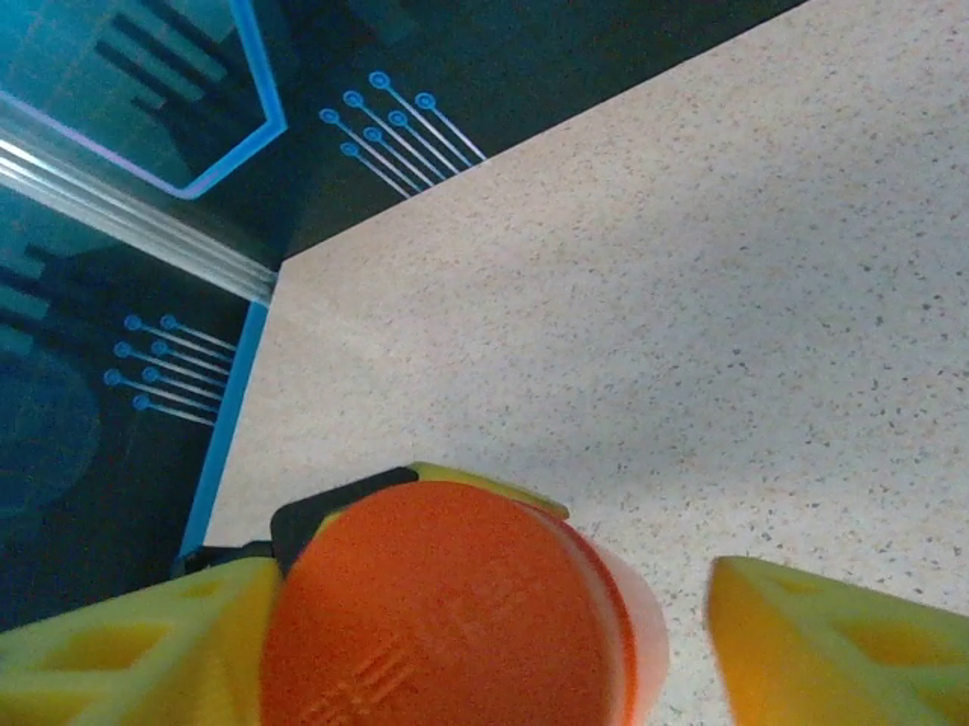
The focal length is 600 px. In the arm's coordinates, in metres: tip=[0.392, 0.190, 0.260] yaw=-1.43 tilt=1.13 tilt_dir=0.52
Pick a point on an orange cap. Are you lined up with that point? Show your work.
Orange cap: pixel (448, 605)
Spot straight below the gripper: (495, 588)
Offset right in the picture ≈ 0.004 m
Offset up in the picture ≈ -0.006 m
Picture right, in the arm's axes = (cos(yaw), sin(yaw)) = (cos(-1.43), sin(-1.43)) = (0.140, -0.990)
Picture up, in the arm's axes = (-sin(yaw), cos(yaw)) = (0.990, 0.140)
Move = offset right * picture right + offset up * picture up = 0.004 * (0.140, -0.990) + (-0.006) * (0.990, 0.140) = (-0.005, -0.005) m
Target = tip + move = (0.392, 0.190) + (-0.005, -0.005) = (0.387, 0.185) m
Distance to move = sqrt((-0.005)^2 + (-0.005)^2) = 0.007 m
Lined up (within 0.02 m)? 0.007 < 0.02, so yes
